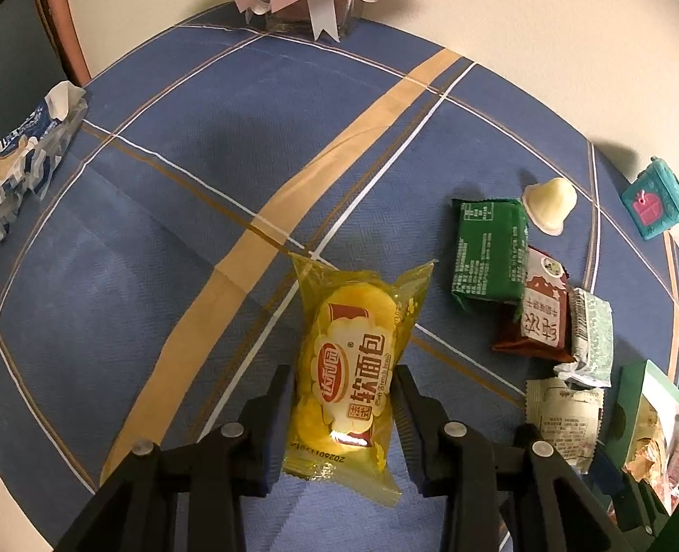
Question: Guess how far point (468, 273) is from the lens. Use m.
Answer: 0.156 metres

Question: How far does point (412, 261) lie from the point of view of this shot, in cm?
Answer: 18.0 centimetres

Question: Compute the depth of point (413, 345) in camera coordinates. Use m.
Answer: 0.161 metres

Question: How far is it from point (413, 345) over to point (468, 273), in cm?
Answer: 5.0 centimetres

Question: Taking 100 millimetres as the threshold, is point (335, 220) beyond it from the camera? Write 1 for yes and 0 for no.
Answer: 1

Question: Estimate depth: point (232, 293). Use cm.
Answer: 16.1 centimetres

